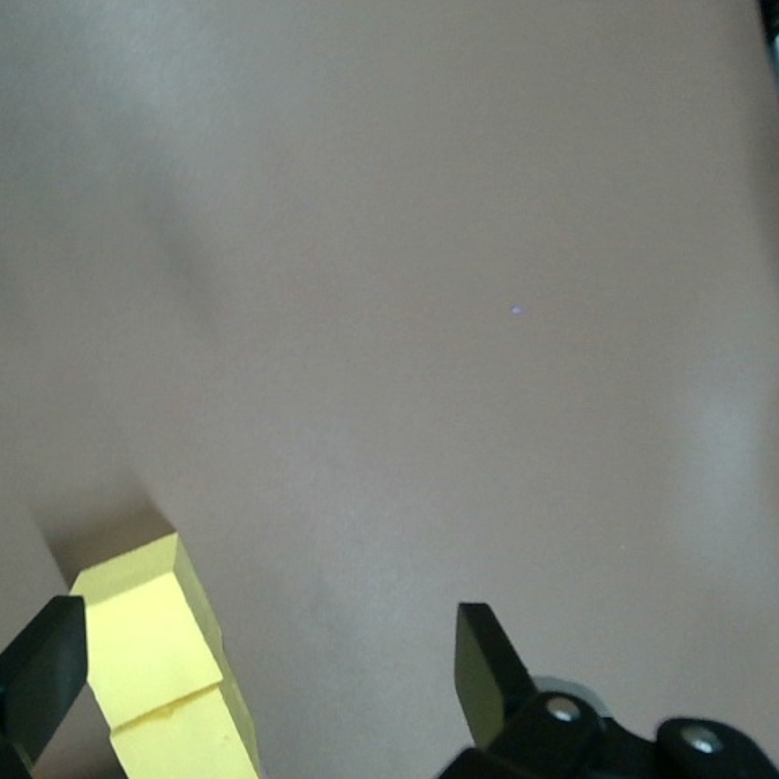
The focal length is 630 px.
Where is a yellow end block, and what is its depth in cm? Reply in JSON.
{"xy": [153, 632], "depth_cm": 30.0}
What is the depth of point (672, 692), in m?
0.435
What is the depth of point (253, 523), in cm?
36.7
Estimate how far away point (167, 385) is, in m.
0.349
